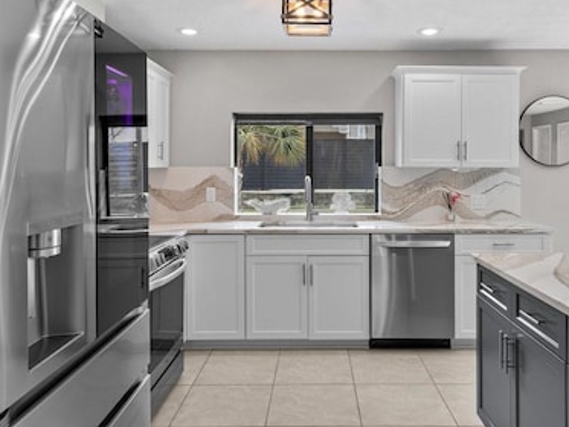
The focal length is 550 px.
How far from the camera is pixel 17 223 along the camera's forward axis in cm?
113

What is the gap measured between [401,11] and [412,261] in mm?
1801

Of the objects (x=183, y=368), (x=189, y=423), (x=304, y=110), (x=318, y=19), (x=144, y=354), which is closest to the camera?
(x=144, y=354)

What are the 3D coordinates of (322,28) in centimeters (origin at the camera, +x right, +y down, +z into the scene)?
(19, -90, 259)

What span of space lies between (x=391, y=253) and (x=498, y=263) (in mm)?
1546

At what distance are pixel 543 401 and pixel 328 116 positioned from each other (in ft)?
10.5

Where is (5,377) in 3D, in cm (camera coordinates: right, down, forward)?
(-54, 32, 113)

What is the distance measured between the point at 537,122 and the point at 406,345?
220cm

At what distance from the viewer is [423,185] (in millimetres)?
4696

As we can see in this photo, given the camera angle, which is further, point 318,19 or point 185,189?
point 185,189

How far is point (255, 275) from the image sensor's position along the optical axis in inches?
164

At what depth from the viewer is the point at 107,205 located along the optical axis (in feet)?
5.20

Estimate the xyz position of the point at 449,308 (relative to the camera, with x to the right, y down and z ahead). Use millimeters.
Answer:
(1238, 708, 4101)

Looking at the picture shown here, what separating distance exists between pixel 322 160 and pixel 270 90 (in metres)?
0.77

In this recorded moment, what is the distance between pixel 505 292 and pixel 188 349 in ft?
8.59

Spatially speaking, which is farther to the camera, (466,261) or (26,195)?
(466,261)

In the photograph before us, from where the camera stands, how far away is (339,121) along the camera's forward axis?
4.74 meters

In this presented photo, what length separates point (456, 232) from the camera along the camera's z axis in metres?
4.06

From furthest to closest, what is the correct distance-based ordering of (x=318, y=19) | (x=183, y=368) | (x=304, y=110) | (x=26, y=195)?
(x=304, y=110), (x=183, y=368), (x=318, y=19), (x=26, y=195)

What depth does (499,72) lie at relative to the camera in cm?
422

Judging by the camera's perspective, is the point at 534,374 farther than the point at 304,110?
No

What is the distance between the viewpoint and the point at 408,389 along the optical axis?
340 cm

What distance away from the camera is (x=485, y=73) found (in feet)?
13.9
